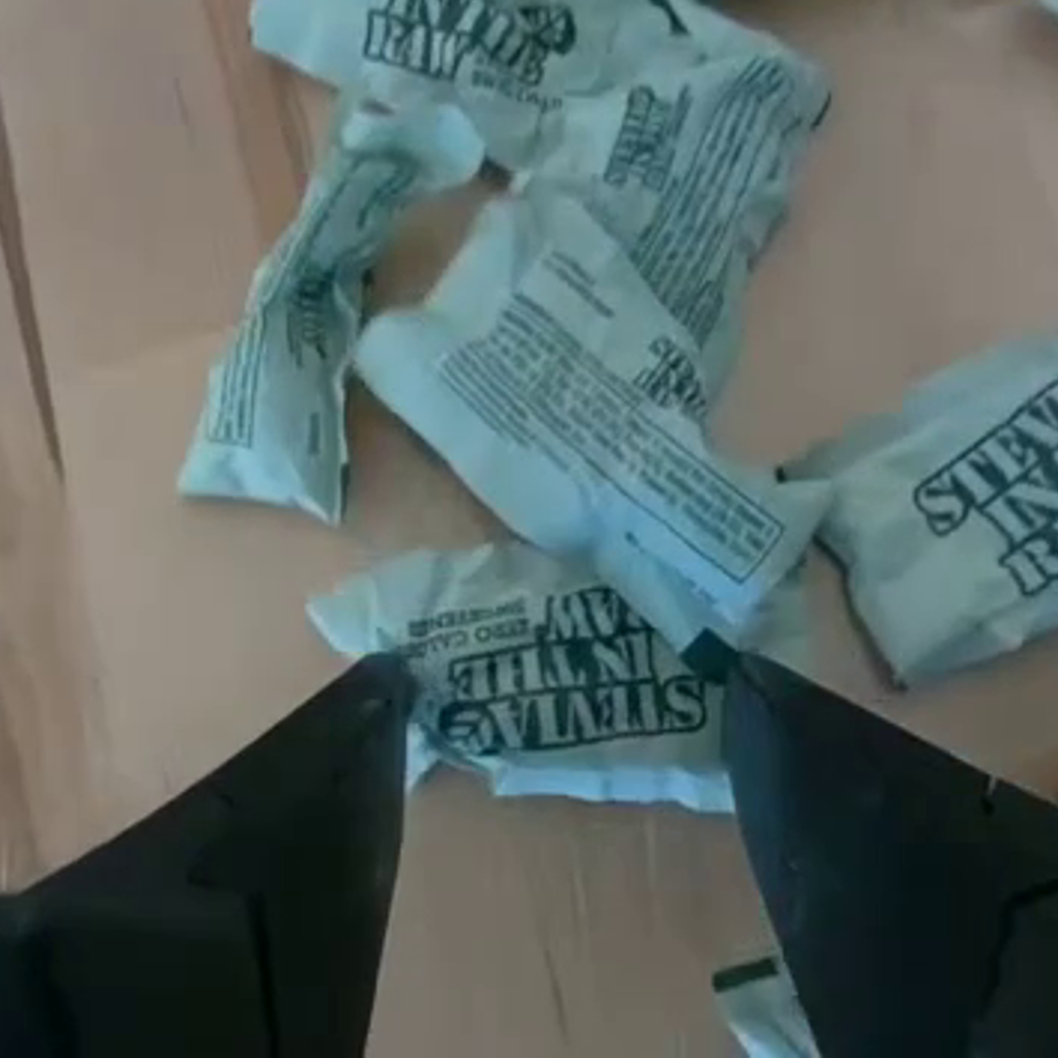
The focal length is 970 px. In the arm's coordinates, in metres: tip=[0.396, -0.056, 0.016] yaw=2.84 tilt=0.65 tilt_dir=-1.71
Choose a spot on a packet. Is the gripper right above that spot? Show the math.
Packet: pixel (503, 685)
Where the gripper would land: (570, 702)
Gap right in the image ≈ -0.008 m
Gap up in the image ≈ 0.002 m
Image right, in the arm's axes = (cos(yaw), sin(yaw)) = (cos(2.84), sin(2.84)) = (-0.955, 0.297)
Image up, in the arm's axes = (-sin(yaw), cos(yaw)) = (-0.297, -0.955)
Move = gap right * image right + gap up * image up = -0.008 * (-0.955, 0.297) + 0.002 * (-0.297, -0.955) = (0.007, -0.004) m
Goal = tip + move = (0.396, -0.056) + (0.007, -0.004) = (0.403, -0.060) m
Distance to move = sqrt(0.007^2 + (-0.004)^2) = 0.008 m
Lined up (within 0.02 m)? 0.008 < 0.02, so yes
